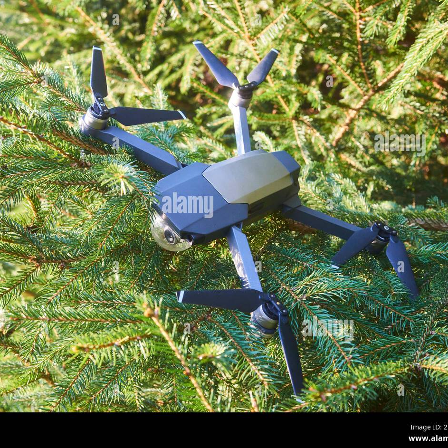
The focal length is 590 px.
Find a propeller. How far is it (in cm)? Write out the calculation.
Pixel: (252, 306)
Edge pixels: (179, 291), (302, 375)
Size in the image = sqrt((302 - 179)^2 + (375 - 291)^2) = 149 px
True size: about 13.7 cm
Depth = focal length * true size / size in the image = 590 * 13.7 / 149 = 54.2 cm
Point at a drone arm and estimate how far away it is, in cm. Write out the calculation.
Pixel: (138, 147)
Edge pixels: (83, 125), (179, 168)
Size in the image = sqrt((179 - 83)^2 + (168 - 125)^2) = 105 px
True size: about 11.5 cm
Depth = focal length * true size / size in the image = 590 * 11.5 / 105 = 64.6 cm
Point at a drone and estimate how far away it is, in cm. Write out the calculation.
Pixel: (233, 201)
Edge pixels: (92, 63), (415, 295)
Size in the image = sqrt((415 - 92)^2 + (295 - 63)^2) = 398 px
True size: about 42.2 cm
Depth = focal length * true size / size in the image = 590 * 42.2 / 398 = 62.6 cm
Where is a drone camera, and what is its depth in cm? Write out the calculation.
Pixel: (167, 234)
Edge pixels: (151, 221), (186, 249)
Size in the image = sqrt((186 - 151)^2 + (249 - 221)^2) = 45 px
True size: about 4.6 cm
Depth = focal length * true size / size in the image = 590 * 4.6 / 45 = 60.3 cm
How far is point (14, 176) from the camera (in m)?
0.605
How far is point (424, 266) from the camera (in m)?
0.736
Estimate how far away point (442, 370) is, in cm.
51.7
